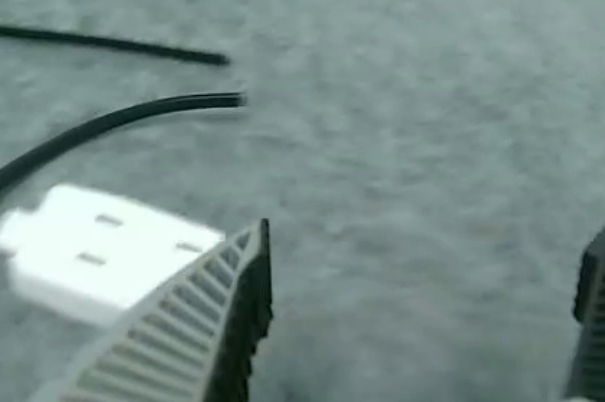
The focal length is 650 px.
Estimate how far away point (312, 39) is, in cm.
27.5
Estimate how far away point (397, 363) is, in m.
0.194
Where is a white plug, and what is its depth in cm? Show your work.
Position in the image: (86, 254)
Edges: (78, 319), (121, 197)
Span in pixels = sqrt((121 - 78)**2 + (319 - 197)**2) = 129 px
Actual span ~ 3.3 cm
Depth = focal length * actual span / span in pixels = 650 * 3.3 / 129 = 16.6 cm
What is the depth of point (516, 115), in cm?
29.2
